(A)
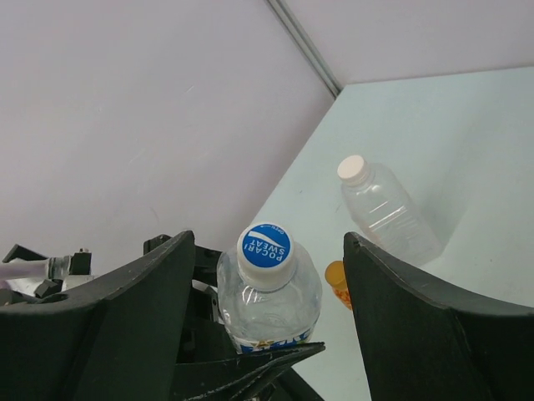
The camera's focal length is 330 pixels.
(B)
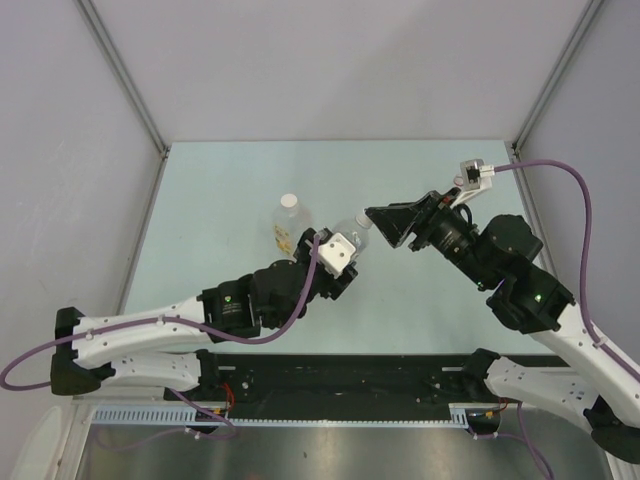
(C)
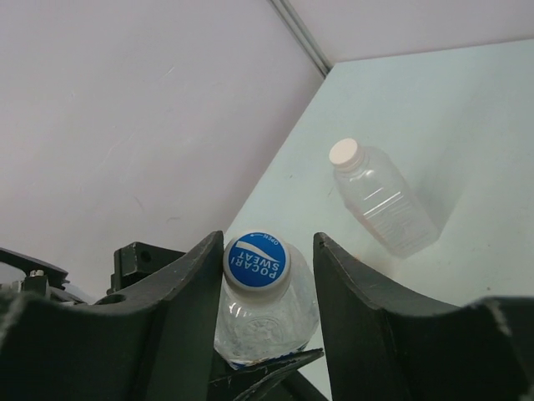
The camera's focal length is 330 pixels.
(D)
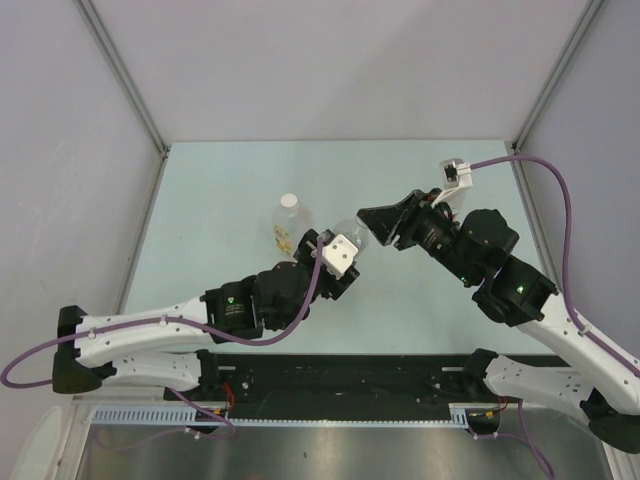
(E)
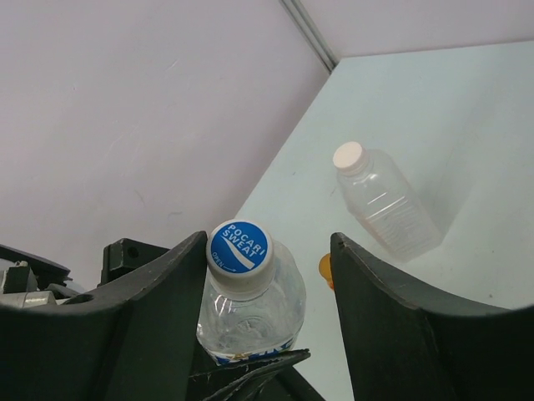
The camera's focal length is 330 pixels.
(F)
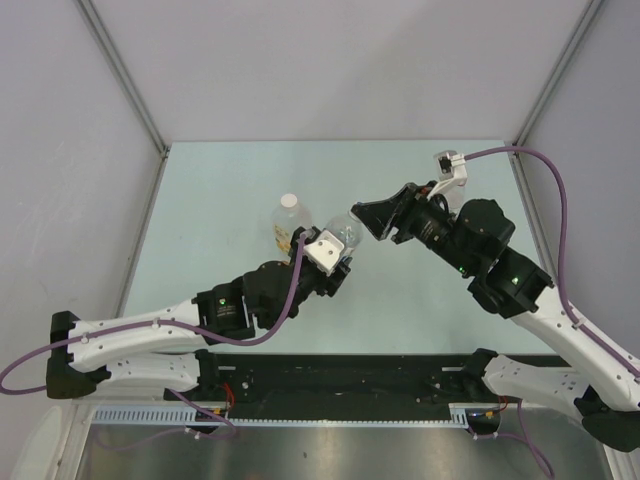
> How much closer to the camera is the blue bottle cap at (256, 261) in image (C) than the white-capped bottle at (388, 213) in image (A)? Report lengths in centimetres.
28.8 cm.
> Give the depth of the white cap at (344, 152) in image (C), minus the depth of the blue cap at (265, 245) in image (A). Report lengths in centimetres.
21.2 cm.
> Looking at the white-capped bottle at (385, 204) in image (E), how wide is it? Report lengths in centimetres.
7.8 cm.
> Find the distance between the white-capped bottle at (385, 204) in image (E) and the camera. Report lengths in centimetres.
40.6 cm.
